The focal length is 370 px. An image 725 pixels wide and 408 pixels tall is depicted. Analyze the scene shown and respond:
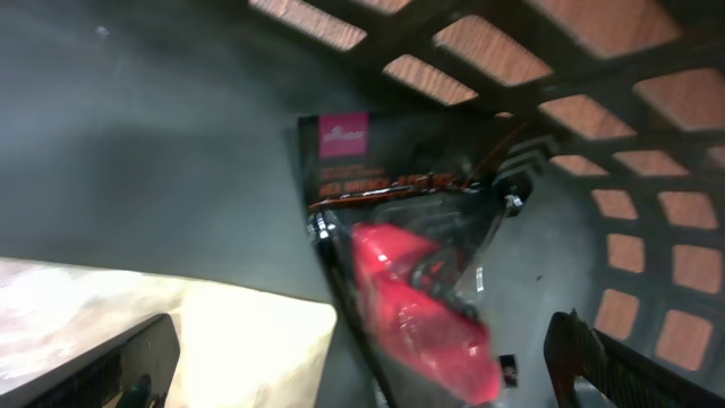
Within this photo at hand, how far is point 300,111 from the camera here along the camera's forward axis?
11.3cm

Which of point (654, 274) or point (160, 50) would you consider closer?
point (160, 50)

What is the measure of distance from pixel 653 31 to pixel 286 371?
0.132 metres

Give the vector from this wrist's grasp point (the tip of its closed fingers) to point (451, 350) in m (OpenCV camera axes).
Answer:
(0.027, 0.009, 0.013)

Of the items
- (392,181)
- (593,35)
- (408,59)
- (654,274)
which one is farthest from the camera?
(654,274)

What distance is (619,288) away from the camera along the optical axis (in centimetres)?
15.3

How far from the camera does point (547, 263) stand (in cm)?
16.7

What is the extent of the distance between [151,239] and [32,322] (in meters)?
0.035

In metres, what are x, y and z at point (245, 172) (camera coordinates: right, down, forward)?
(-0.035, -0.010, 0.110)

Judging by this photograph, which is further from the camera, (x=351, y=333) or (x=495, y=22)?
(x=351, y=333)

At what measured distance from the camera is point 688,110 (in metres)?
0.080

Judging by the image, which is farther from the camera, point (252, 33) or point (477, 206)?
point (477, 206)

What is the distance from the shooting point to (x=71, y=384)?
6.2 cm

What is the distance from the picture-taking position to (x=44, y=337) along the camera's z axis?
0.096 metres

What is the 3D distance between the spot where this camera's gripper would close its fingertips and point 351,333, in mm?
40

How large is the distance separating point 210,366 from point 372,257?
0.062 m

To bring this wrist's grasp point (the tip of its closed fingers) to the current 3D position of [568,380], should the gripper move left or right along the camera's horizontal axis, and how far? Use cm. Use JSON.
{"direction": "right", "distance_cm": 4.9}

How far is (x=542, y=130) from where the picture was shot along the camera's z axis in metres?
0.110

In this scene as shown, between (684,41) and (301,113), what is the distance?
0.089m

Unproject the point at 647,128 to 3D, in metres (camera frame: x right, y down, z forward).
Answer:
(0.072, -0.019, 0.092)

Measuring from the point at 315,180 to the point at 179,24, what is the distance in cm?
5.6

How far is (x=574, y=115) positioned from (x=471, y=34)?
0.040 m

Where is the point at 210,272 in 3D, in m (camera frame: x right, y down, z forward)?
(-0.046, 0.020, 0.111)

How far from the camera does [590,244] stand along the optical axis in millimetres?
159

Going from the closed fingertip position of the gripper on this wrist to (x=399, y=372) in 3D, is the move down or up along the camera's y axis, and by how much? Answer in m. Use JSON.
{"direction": "down", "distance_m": 0.021}

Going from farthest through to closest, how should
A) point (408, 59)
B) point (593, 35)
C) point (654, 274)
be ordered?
1. point (654, 274)
2. point (408, 59)
3. point (593, 35)

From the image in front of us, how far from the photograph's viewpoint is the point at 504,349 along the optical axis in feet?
0.551
